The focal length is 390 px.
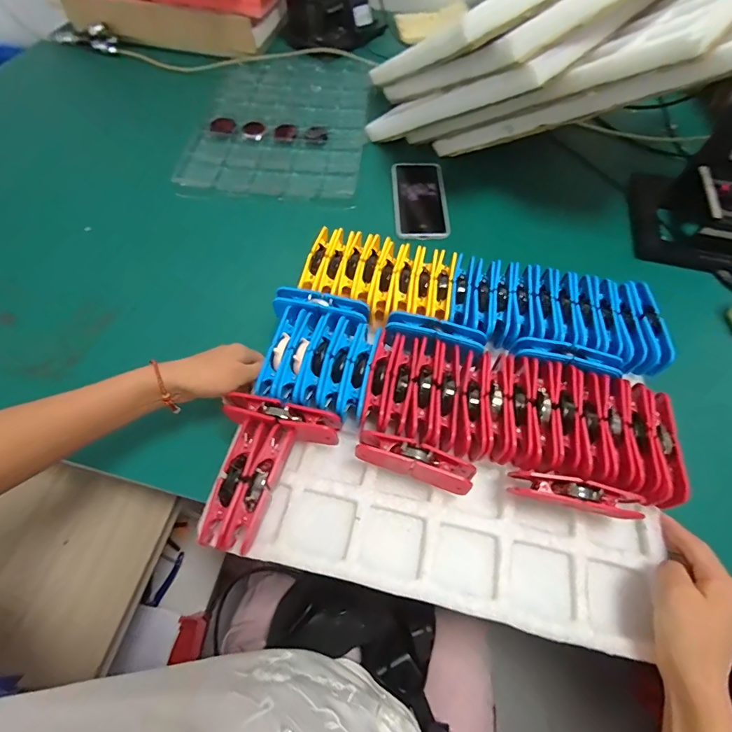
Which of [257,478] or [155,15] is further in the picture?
[155,15]

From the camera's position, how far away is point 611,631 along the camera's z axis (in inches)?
13.10

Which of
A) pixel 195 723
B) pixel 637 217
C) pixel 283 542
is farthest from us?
pixel 637 217

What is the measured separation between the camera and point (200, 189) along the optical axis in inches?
24.99

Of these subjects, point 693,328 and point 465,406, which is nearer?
point 465,406

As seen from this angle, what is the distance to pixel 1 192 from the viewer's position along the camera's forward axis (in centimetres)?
91.8

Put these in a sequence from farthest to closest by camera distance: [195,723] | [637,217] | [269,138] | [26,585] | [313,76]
[313,76] > [269,138] > [637,217] > [26,585] > [195,723]

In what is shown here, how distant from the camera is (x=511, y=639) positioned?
3.352ft

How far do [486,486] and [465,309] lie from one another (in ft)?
0.635

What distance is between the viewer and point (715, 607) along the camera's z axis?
0.299 metres

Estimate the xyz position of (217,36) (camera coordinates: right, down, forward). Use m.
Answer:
(-0.304, -0.678, 0.809)

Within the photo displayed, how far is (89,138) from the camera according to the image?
942 millimetres

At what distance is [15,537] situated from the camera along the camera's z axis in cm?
48.0

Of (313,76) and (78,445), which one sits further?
(313,76)

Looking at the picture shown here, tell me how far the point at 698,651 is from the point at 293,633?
0.368 m

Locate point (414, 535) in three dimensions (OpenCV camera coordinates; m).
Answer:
(0.046, 0.162, 0.376)

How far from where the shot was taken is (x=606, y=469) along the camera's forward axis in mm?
356

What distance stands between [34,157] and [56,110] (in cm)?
13.6

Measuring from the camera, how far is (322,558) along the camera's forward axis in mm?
363

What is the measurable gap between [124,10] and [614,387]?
1.154m

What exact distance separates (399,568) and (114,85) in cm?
116.6

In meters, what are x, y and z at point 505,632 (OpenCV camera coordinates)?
(0.367, 0.699, 1.034)

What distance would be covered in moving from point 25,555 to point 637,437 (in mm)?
688
